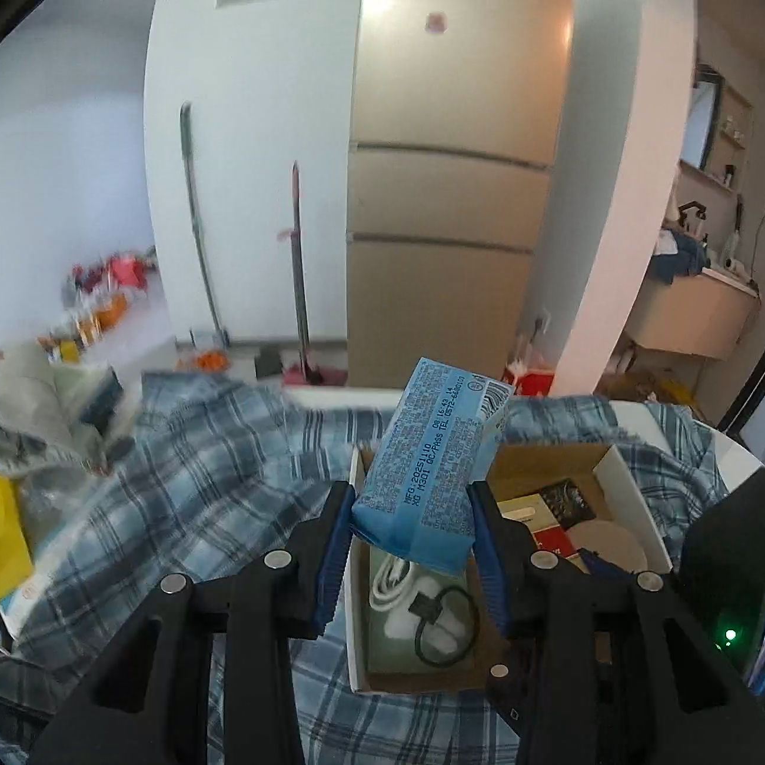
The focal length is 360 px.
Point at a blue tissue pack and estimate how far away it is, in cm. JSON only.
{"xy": [412, 508], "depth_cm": 11.1}
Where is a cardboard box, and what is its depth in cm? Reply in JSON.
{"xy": [520, 471], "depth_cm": 31.4}
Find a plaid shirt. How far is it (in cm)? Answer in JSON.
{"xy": [229, 466], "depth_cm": 27.8}
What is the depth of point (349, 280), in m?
0.956
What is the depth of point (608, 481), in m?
0.306
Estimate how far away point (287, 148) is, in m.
1.068
